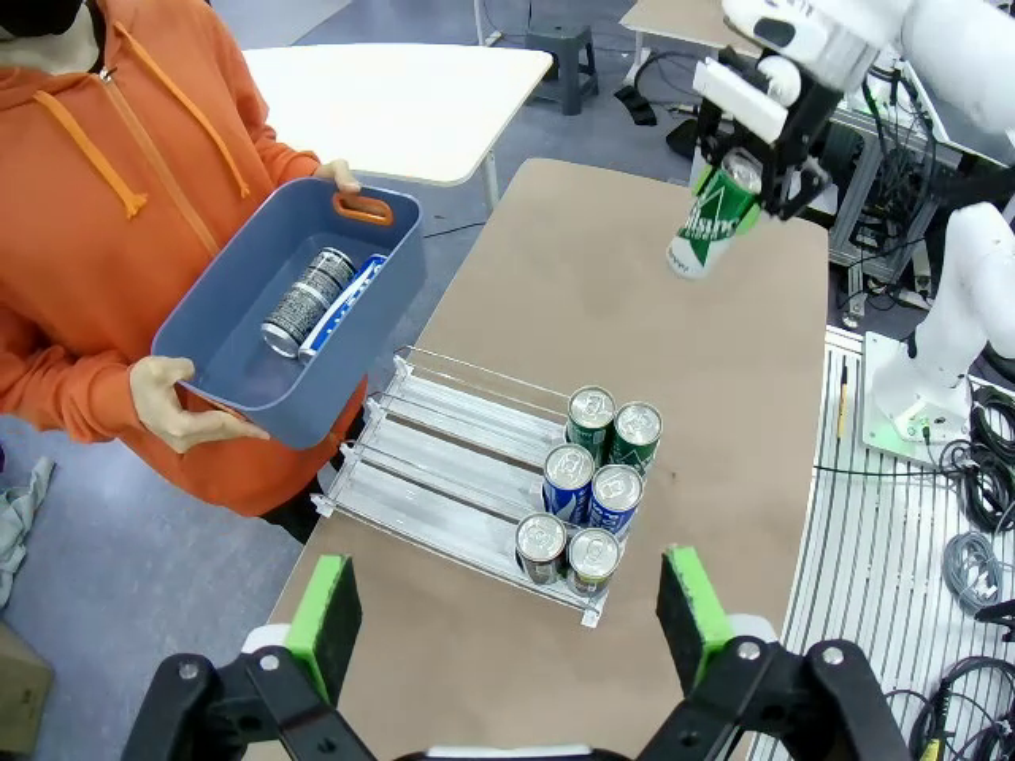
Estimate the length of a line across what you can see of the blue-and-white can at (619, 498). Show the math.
Physical size: about 4.8 cm
Edge pixels: (593, 490), (638, 505)
Size in pixels = sqrt((638 - 593)^2 + (505 - 490)^2) = 47 px
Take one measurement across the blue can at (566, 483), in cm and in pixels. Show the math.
Physical size: about 4.6 cm
Edge pixels: (544, 480), (589, 486)
Size in pixels = sqrt((589 - 544)^2 + (486 - 480)^2) = 45 px
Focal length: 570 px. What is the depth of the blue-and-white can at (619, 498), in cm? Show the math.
Depth = focal length * physical size / size in pixels = 570 * 4.8 / 47 = 58.2 cm
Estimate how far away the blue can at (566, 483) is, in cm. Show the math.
Depth = focal length * physical size / size in pixels = 570 * 4.6 / 45 = 58.3 cm
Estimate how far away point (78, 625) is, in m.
1.436
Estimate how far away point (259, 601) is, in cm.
150.5
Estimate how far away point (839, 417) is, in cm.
87.1
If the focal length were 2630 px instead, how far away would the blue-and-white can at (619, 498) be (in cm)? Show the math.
Depth = focal length * physical size / size in pixels = 2630 * 4.8 / 47 = 268.6 cm
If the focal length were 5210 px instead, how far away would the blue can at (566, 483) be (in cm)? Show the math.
Depth = focal length * physical size / size in pixels = 5210 * 4.6 / 45 = 532.6 cm
